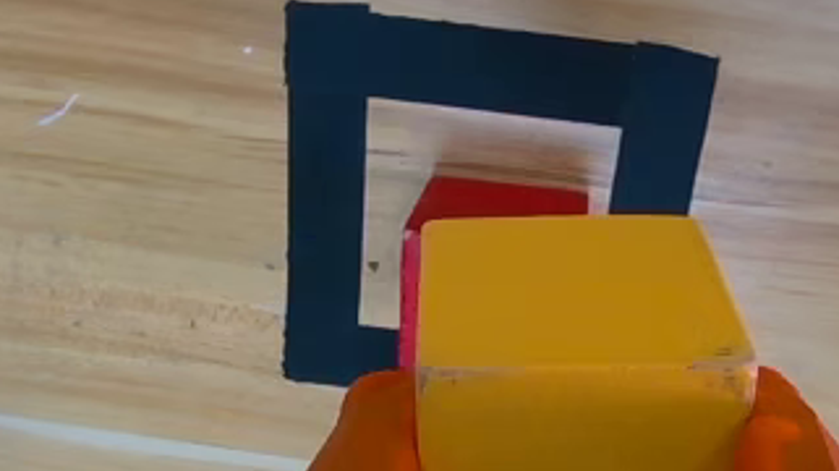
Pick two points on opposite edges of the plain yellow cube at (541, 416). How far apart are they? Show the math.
Actual size ~ 4.1 cm
Edge pixels: (416, 416), (748, 416)
Size in pixels = 748 - 416 = 332 px
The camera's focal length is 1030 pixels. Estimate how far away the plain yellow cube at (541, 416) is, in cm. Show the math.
Distance = focal length * actual size / size in pixels = 1030 * 4.1 / 332 = 12.7 cm
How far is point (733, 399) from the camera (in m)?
0.12
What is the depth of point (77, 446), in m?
0.31
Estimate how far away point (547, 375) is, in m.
0.12
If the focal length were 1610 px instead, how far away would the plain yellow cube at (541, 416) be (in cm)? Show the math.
Distance = focal length * actual size / size in pixels = 1610 * 4.1 / 332 = 19.9 cm
